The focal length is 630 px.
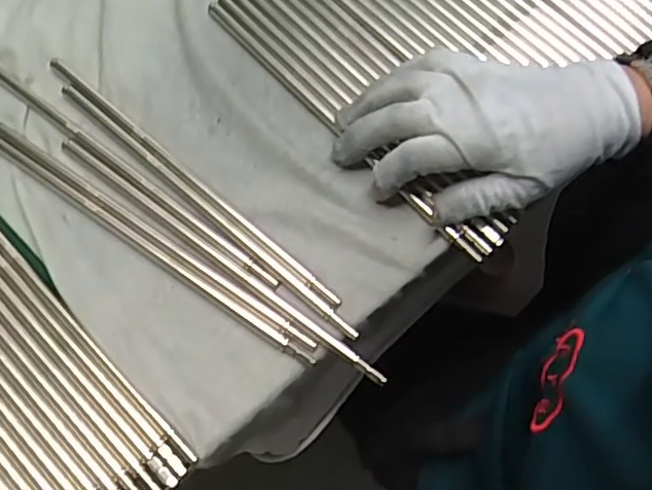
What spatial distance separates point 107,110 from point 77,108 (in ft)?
0.063

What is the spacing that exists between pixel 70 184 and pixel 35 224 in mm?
31

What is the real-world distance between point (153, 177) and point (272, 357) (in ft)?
0.422

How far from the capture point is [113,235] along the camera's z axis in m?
0.368

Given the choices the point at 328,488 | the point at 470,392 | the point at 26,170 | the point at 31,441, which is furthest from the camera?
the point at 328,488

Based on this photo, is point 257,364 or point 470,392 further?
point 470,392

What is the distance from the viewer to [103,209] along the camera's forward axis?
1.219ft

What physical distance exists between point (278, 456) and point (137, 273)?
17.2 centimetres

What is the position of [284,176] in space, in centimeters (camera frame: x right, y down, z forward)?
(-2.5, -4.1, 37.7)

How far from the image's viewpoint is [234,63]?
40.0cm

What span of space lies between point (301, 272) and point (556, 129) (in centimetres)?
15.8

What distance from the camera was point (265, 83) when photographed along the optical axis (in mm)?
397

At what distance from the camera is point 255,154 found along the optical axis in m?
0.382

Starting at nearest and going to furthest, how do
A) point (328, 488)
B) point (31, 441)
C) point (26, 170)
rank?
point (31, 441) → point (26, 170) → point (328, 488)

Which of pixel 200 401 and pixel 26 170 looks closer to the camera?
pixel 200 401

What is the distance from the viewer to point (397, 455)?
1.799 feet

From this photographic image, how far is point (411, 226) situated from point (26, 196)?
0.229m

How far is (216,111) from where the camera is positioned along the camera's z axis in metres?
0.392

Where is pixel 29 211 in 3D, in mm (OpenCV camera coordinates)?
(-175, -20, 373)

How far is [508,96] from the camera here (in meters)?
0.341

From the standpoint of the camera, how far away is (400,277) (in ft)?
1.188

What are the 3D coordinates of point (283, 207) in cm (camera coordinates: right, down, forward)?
(-2.5, -2.2, 37.1)

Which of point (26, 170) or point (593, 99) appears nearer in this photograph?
point (593, 99)
